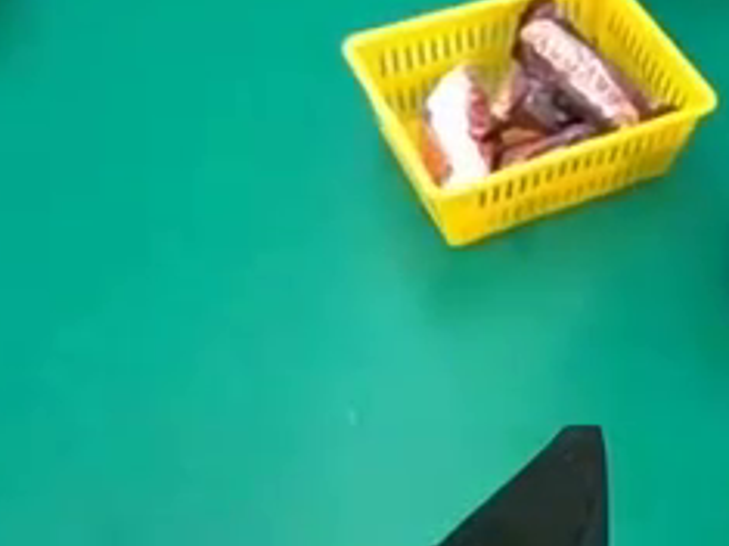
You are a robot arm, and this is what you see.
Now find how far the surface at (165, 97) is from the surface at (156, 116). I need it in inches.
Approx. 0.6 inches
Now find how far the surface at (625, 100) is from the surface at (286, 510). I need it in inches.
Approx. 9.8 inches
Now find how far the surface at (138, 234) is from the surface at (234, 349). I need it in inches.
Approx. 3.3 inches
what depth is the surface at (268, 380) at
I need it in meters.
Approx. 0.454 meters
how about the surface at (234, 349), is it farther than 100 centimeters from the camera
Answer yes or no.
No
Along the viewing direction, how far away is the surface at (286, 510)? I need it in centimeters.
Approx. 41.7 centimeters
